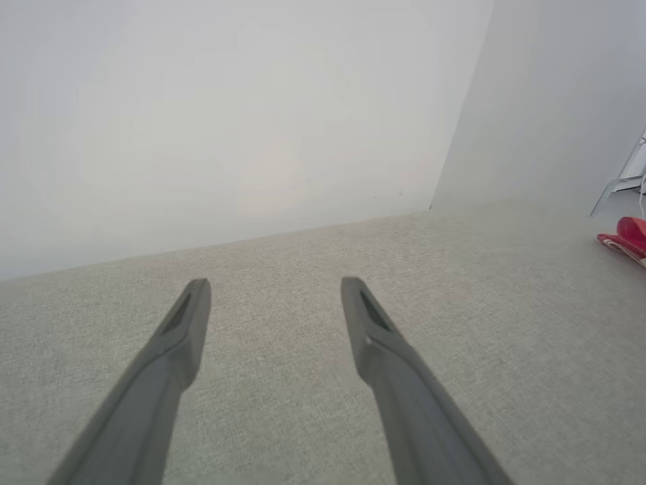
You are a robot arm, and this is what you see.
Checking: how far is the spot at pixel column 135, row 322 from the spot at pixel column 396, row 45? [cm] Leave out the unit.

54.8

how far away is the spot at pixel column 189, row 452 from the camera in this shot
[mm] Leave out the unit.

171

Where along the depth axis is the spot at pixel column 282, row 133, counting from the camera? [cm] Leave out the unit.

50.6

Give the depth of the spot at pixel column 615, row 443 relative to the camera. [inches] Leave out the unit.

7.9

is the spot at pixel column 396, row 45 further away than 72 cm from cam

No.

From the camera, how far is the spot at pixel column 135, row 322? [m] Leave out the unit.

0.245

